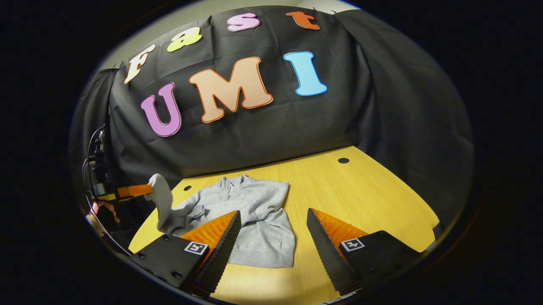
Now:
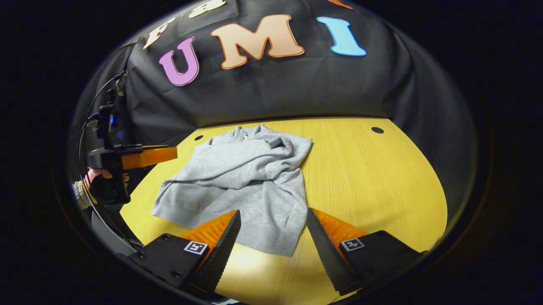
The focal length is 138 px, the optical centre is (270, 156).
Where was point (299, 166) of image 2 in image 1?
[282, 206]
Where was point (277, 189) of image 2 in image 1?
[268, 225]
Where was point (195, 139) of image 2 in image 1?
[184, 189]
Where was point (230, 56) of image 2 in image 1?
[209, 109]
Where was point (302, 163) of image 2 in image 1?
[283, 204]
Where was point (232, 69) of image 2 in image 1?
[212, 123]
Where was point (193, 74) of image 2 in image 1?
[176, 127]
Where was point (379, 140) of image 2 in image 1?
[345, 169]
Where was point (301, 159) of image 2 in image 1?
[282, 200]
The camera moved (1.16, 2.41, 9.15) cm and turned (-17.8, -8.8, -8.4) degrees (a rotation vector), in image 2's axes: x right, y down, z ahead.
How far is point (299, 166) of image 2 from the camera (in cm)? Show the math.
Same point in image 1: (282, 206)
Lens distortion: too large to triangulate
Depth ≈ 32.8 cm
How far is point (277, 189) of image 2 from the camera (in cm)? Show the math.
Same point in image 1: (268, 225)
Lens distortion: too large to triangulate
Depth ≈ 28.0 cm
